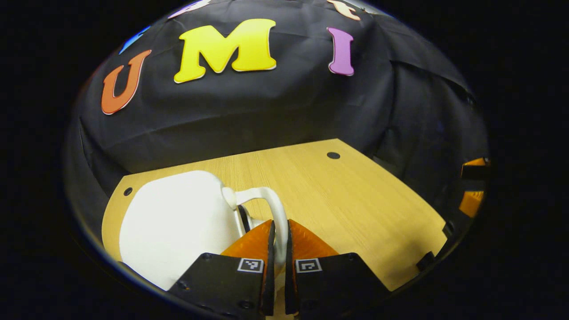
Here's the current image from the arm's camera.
Need depth of point <283, 104> from the camera. Don't use digits.
Forty-two centimetres.
From where this photo was taken, how far away is point <332, 62>? Don't use digits.
Thirty-eight centimetres.
is point <187, 129> nearer to camera compared to point <344, 88>
(Y/N)
Y.
